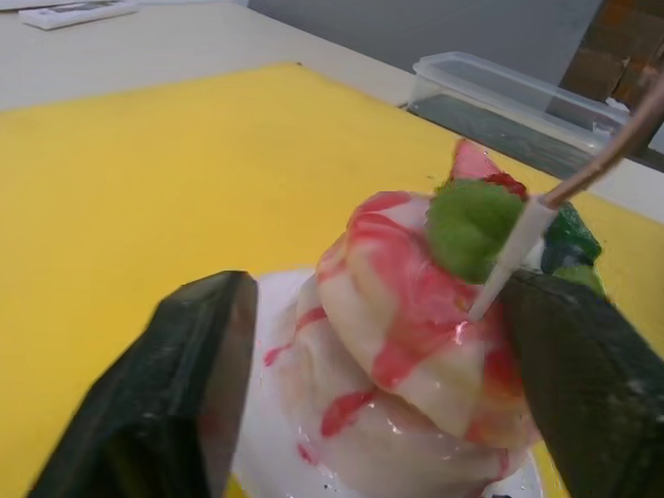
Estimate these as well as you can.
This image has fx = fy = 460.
Give me the range from the camera to the green leaf at 469,225.
[A] 26 centimeters
[B] 6 centimeters
[C] 10 centimeters
[D] 16 centimeters
C
What's the distance between the surface at 577,339 and the green leaf at 469,225?
[A] 2 centimeters
[B] 1 centimeter
[C] 3 centimeters
C
quick check: the surface at 577,339 or the surface at 474,242 closer to cam?
[A] the surface at 577,339
[B] the surface at 474,242
A
Estimate how far from the lens the surface at 564,337 is.
[A] 7 centimeters
[B] 3 centimeters
A
Range to the surface at 230,306?
[A] 8 centimeters
[B] 17 centimeters
A
How far into the scene is the surface at 497,249, counting from the camera?
[A] 9 centimeters
[B] 42 centimeters
[C] 20 centimeters
A
The surface at 540,231 is how far from the camera?
[A] 2 centimeters
[B] 5 centimeters
[C] 8 centimeters
[D] 4 centimeters
C
